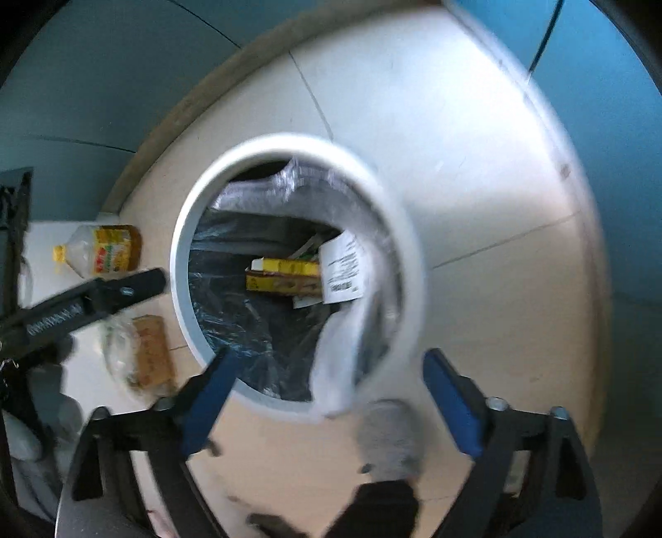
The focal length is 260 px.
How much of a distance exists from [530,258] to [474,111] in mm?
239

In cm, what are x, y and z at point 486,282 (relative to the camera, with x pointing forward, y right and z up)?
(32.5, 22.3, -0.5)

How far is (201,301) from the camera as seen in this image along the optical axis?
9.35 inches

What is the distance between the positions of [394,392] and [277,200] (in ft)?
1.137

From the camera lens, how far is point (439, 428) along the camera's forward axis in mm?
361

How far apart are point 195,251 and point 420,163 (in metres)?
0.320

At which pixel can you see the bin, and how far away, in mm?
[182, 265], 218 mm

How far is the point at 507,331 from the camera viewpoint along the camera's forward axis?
31.9 cm

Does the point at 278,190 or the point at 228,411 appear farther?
the point at 228,411

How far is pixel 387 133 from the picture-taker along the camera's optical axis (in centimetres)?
34.7

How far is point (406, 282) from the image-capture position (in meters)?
0.155

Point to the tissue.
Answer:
(339, 363)

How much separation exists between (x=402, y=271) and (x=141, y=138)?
735mm

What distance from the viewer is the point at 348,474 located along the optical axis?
0.453m

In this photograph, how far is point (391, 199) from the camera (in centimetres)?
14.7

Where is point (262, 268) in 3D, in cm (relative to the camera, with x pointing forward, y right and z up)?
(24.9, -6.9, 1.0)

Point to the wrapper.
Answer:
(343, 273)

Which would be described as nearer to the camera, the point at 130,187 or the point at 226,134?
the point at 226,134

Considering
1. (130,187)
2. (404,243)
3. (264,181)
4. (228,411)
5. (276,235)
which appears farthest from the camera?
(130,187)

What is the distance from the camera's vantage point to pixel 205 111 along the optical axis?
477mm
